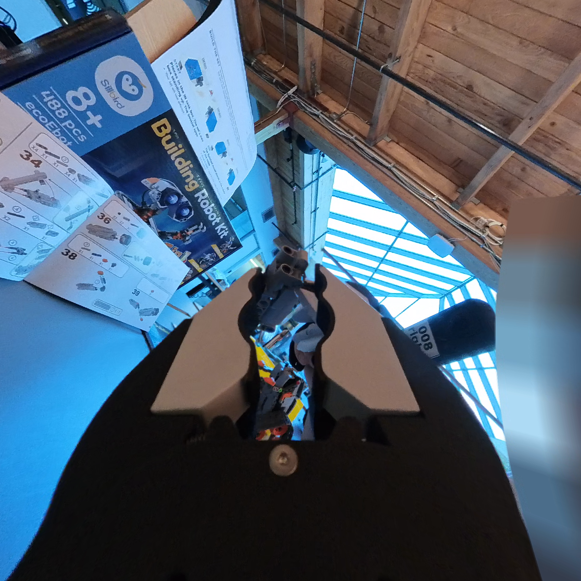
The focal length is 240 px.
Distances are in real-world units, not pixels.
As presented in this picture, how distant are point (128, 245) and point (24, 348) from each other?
155mm

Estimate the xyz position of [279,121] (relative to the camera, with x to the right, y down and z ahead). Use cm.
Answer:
(-15.2, -227.3, 327.3)

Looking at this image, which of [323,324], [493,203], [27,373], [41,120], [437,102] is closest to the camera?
[323,324]

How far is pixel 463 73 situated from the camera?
2.05 meters

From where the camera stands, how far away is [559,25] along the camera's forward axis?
1.53 meters

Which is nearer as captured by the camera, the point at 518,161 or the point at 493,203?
the point at 518,161

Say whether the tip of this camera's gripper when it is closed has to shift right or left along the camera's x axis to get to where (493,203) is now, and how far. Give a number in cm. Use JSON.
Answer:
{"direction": "right", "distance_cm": 208.9}

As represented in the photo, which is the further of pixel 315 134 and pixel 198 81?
pixel 315 134

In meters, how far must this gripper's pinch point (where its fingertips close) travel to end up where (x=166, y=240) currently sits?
0.29

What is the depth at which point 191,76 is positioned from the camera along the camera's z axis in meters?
0.36

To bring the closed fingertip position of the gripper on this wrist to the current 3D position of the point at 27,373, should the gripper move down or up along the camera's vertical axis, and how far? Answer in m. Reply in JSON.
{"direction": "down", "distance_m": 0.076}

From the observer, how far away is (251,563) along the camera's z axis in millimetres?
38

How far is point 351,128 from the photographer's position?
10.135 ft

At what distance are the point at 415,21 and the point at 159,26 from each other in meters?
2.75

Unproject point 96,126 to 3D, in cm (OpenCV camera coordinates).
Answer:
(-18.4, -15.6, 23.2)

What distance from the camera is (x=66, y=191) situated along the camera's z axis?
0.22m

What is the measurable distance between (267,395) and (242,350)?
1.574 ft

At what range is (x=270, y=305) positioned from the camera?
14.5 centimetres

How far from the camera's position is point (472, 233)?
8.090 ft

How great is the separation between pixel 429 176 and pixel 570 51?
1242 millimetres

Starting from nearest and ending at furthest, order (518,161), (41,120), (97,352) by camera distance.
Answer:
1. (41,120)
2. (97,352)
3. (518,161)

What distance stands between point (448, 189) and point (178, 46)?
10.219ft

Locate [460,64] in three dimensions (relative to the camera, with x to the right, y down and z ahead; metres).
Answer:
(1.415, -1.876, 2.027)

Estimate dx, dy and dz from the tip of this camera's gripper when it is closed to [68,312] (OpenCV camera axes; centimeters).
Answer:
(-24.3, 3.9, 11.5)

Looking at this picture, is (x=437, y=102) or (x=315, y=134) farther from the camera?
(x=315, y=134)

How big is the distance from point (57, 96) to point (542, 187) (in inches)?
122.52

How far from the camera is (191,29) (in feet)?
1.10
